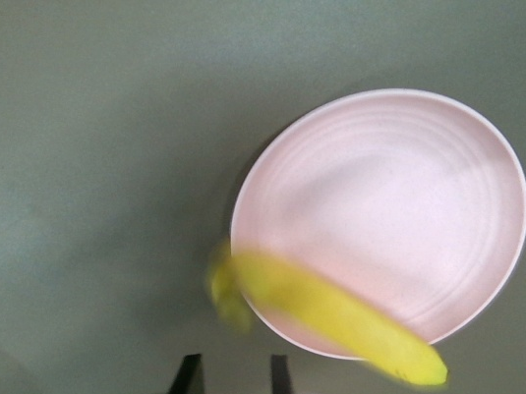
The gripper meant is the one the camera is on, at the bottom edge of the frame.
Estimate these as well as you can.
Q: In the approach direction, what's the distance between the fingertips and the yellow banana at (274, 284) (centimeters)? Number only.
A: 4.9
Q: Is the gripper pointing at the yellow banana at (274, 284) tightly enough, meaning within 2cm?
A: No.
Q: How far must the fingertips go to be at the pink plate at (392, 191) (centimeters)? Number only.
A: 17.0
